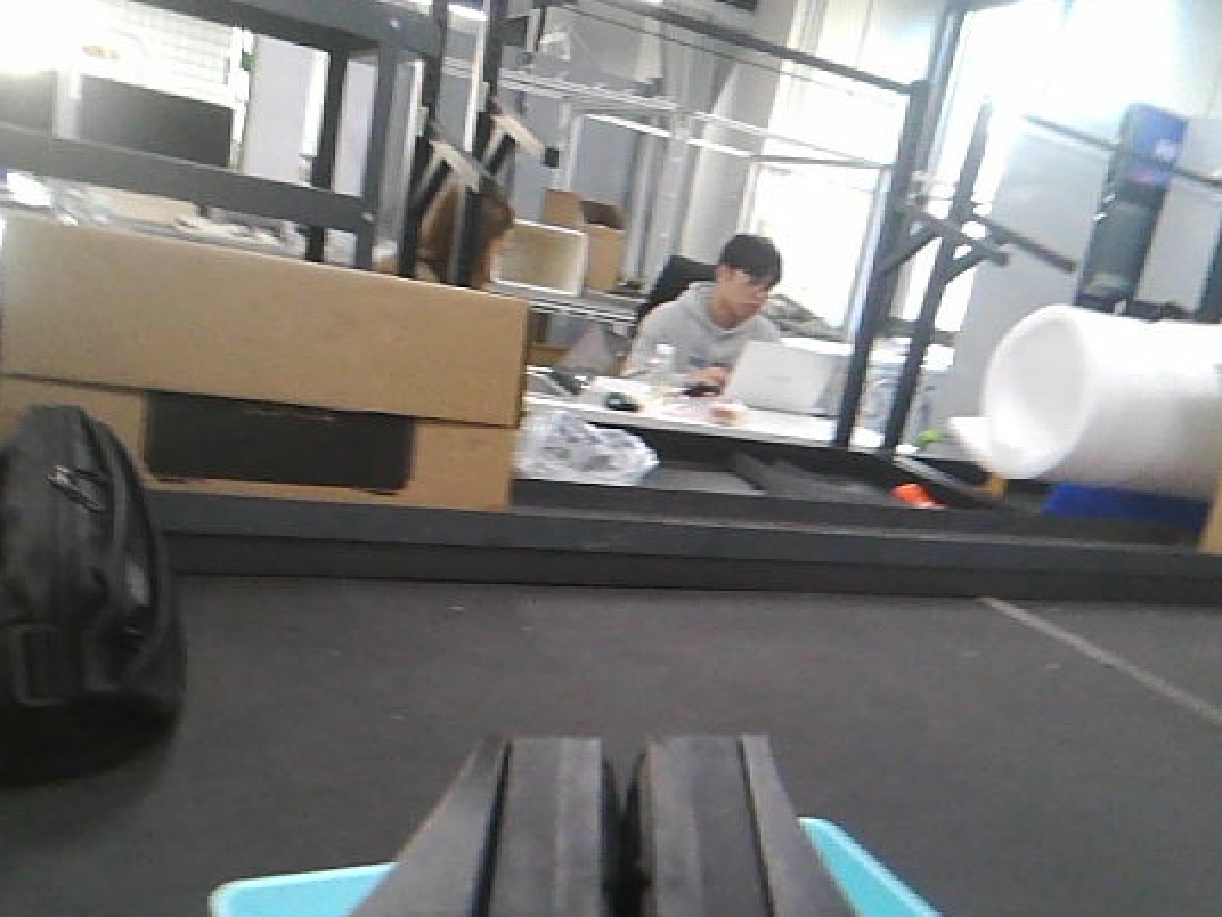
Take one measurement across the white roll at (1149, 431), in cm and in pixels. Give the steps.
Actual size: about 28.4 cm
Edges: (1143, 492), (1162, 322)
Apparent size = sqrt((1162 - 1143)^2 + (492 - 322)^2) = 171 px
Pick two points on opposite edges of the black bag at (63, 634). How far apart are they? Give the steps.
Actual size: about 21.1 cm
Edges: (9, 783), (129, 458)
Apparent size = sqrt((129 - 9)^2 + (783 - 458)^2) = 346 px
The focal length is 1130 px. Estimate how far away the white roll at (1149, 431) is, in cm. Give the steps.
Distance from the camera = focal length * actual size / apparent size = 1130 * 28.4 / 171 = 187.7 cm
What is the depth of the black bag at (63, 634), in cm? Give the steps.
Distance from the camera = focal length * actual size / apparent size = 1130 * 21.1 / 346 = 68.9 cm
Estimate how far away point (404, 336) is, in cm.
114.0
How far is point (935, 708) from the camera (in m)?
1.054
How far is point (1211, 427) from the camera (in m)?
1.867
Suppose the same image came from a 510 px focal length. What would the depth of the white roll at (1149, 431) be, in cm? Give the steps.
Distance from the camera = focal length * actual size / apparent size = 510 * 28.4 / 171 = 84.7 cm
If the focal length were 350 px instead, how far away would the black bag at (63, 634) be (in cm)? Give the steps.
Distance from the camera = focal length * actual size / apparent size = 350 * 21.1 / 346 = 21.3 cm
